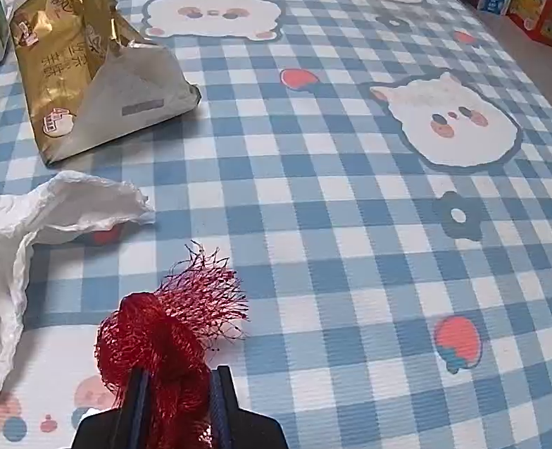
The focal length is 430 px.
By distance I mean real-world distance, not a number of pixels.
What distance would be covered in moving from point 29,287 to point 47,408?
51 millimetres

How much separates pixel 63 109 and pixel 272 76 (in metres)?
0.12

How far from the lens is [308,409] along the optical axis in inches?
5.48

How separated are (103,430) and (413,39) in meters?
0.33

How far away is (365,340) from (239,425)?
0.259 feet

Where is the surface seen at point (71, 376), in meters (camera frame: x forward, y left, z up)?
(0.133, 0.070, -0.053)

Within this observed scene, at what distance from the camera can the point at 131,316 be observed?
12.0 cm

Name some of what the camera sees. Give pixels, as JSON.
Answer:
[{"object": "red mesh net", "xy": [174, 352]}]

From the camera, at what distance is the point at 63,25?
0.24 m

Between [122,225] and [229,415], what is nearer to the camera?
[229,415]

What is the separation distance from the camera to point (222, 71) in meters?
0.24

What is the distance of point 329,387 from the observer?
5.70 inches

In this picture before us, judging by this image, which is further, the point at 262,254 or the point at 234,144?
the point at 234,144

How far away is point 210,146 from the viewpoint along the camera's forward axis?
0.20 metres

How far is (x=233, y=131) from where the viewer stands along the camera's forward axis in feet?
0.70

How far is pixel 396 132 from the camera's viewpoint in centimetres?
23.1

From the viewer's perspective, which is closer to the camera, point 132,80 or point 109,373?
point 109,373

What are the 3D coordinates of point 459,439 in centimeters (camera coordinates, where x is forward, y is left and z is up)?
(13.8, -7.3, -7.6)
